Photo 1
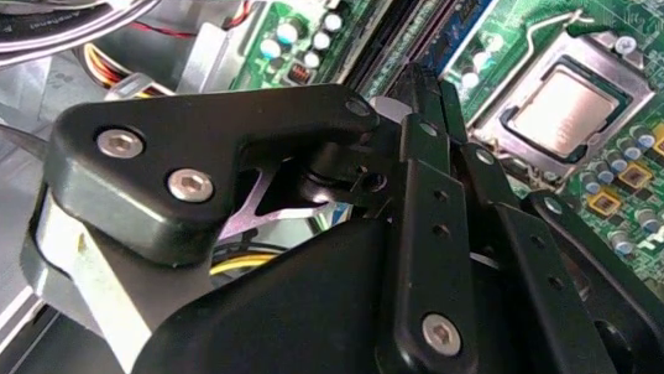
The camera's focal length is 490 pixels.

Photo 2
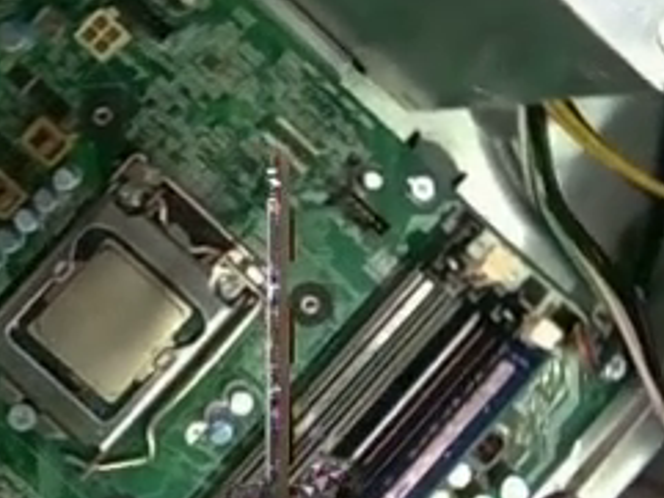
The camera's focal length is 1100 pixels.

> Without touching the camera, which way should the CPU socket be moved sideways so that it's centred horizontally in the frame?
Right
